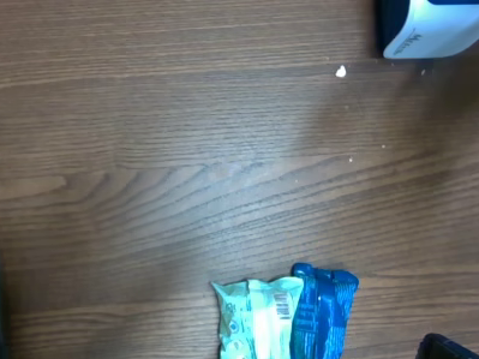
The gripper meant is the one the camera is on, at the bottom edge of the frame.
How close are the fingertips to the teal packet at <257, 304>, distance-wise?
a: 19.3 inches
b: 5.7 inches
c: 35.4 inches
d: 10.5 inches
d
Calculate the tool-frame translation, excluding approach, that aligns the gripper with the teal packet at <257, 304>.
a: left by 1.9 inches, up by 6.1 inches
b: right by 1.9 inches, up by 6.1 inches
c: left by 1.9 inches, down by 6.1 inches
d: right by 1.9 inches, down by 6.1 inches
d
